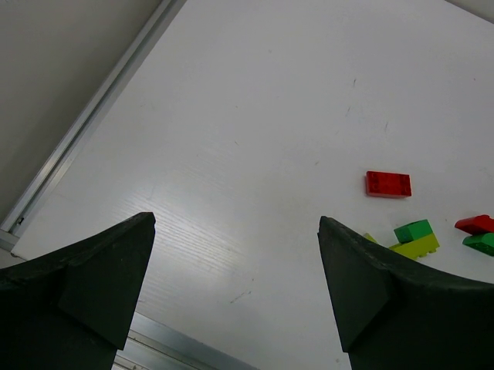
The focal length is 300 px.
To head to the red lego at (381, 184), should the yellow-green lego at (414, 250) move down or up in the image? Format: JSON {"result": "up"}
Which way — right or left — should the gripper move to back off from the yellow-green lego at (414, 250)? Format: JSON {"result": "left"}
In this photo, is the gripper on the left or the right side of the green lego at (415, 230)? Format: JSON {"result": "left"}
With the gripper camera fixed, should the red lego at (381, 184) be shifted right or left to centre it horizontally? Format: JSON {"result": "left"}
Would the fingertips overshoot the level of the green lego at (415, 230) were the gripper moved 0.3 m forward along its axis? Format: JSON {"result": true}
